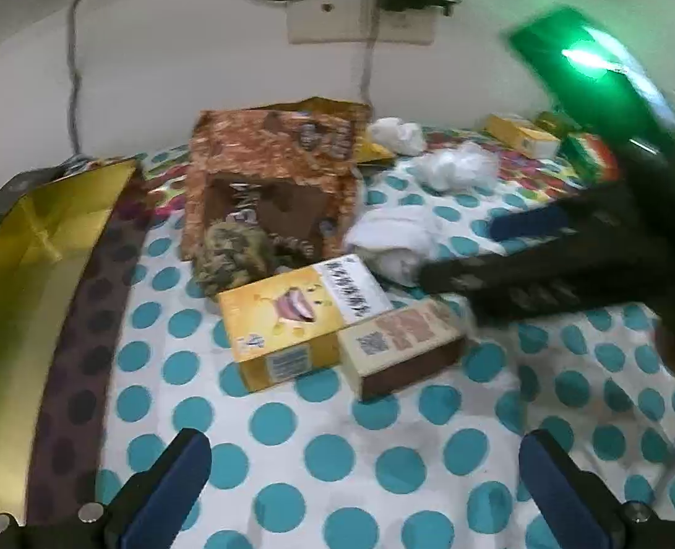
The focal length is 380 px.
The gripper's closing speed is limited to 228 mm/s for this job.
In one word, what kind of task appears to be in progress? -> Sorting
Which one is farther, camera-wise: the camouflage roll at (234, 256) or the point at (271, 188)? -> the point at (271, 188)
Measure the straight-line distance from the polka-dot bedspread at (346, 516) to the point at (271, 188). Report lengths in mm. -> 202mm
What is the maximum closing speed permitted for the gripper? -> 228 mm/s
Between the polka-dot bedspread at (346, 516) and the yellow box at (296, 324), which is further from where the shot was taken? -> the yellow box
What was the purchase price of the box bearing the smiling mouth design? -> The purchase price cannot be determined from the photo.
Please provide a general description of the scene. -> Several small boxes, a large brown printed bag and some crumpled white items rest on a white cloth with teal polka dots. A shiny gold-coloured container stands on the left, while a dark robotic arm or gripper with a bright green light reaches in from the right. A plain pale wall with cables is visible in the background.
